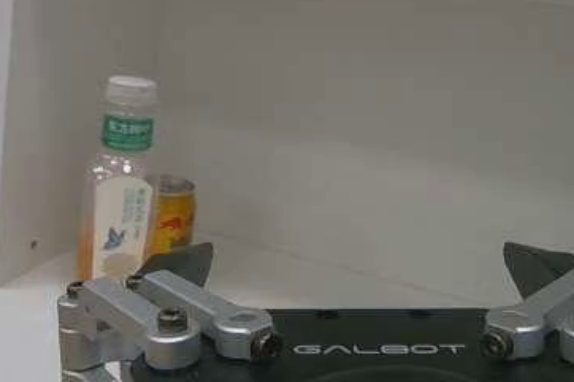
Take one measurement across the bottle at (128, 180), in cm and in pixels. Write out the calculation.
Actual size ≈ 5.7 cm
Opposite edges: (86, 176), (157, 183)
Size in pixels = √((157 − 86)² + (183 − 176)²) = 71 px
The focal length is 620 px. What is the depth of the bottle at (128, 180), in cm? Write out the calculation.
Distance = focal length × actual size / size in pixels = 620 × 5.7 / 71 = 49.8 cm
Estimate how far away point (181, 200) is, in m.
0.603
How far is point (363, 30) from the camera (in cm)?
66.9
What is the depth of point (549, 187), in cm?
64.1
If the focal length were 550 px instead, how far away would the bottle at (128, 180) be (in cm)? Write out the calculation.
Distance = focal length × actual size / size in pixels = 550 × 5.7 / 71 = 44.2 cm
